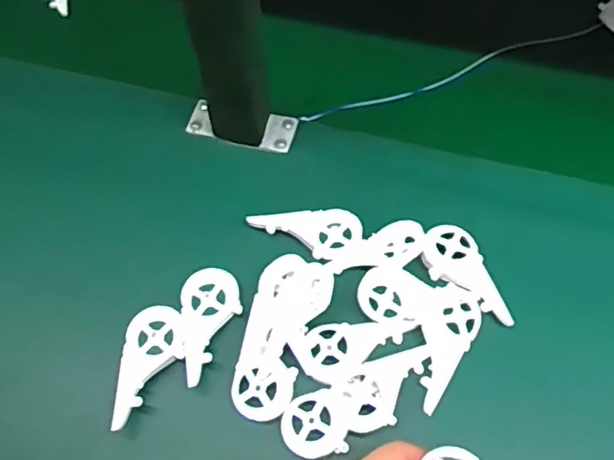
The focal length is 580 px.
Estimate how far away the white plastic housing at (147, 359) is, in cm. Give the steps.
Edges: (141, 310), (119, 430)
Real size ≈ 9.1 cm
Apparent size = √((141 - 119)² + (430 - 310)²) = 122 px
Depth = focal length × real size / apparent size = 580 × 9.1 / 122 = 43.3 cm
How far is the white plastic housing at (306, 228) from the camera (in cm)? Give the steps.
Edges: (249, 224), (359, 219)
Real size ≈ 9.2 cm
Apparent size = √((359 - 249)² + (224 - 219)²) = 110 px
Depth = focal length × real size / apparent size = 580 × 9.2 / 110 = 48.5 cm
